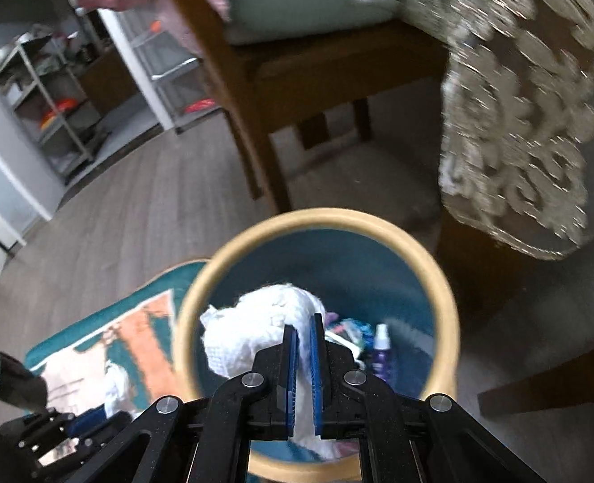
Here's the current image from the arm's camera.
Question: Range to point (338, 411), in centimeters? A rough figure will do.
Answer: 6 centimeters

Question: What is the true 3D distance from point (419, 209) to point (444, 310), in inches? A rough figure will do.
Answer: 18 inches

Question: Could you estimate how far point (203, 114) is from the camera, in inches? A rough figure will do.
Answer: 49 inches

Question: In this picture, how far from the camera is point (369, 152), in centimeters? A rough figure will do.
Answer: 76 centimeters

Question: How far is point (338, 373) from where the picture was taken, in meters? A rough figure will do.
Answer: 0.08 meters

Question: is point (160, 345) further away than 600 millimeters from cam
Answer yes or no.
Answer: no

